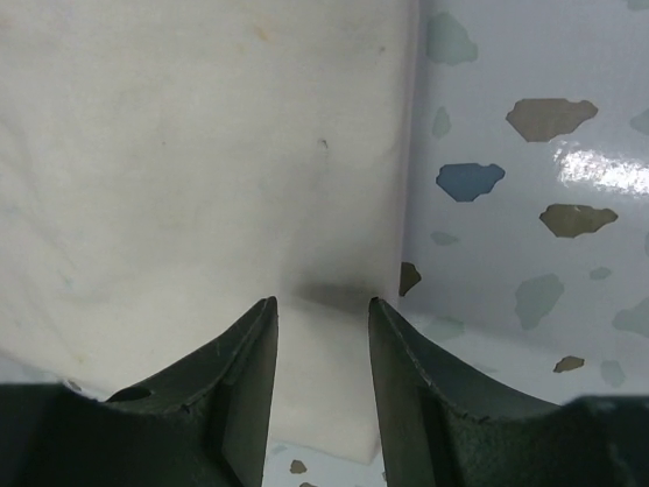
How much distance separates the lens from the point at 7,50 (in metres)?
0.151

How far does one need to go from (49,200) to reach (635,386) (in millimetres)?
220

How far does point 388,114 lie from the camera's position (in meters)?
0.125

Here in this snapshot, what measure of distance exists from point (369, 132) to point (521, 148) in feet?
0.138

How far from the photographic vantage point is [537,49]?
11.4cm

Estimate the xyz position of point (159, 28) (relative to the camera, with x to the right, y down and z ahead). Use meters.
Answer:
(-0.047, -0.061, 0.131)

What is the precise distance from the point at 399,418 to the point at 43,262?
0.565ft

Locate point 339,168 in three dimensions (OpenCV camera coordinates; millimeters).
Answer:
(4, -22, 135)

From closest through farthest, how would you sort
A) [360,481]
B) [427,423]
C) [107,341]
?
[427,423]
[107,341]
[360,481]

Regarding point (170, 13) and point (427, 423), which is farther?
point (170, 13)

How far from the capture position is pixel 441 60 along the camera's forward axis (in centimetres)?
12.2

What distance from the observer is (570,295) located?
14.1 centimetres

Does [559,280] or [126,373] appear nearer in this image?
[559,280]

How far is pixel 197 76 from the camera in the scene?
13.4 cm

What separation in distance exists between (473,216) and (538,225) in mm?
19

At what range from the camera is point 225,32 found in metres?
0.126

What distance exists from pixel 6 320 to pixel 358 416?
176 millimetres

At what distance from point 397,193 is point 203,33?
71mm

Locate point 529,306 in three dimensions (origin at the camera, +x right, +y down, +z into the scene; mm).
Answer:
(67, 21, 147)

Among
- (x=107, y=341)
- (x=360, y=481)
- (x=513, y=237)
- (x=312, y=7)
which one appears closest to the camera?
(x=312, y=7)

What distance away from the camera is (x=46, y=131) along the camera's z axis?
6.26 inches

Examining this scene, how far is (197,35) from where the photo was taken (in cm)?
12.9
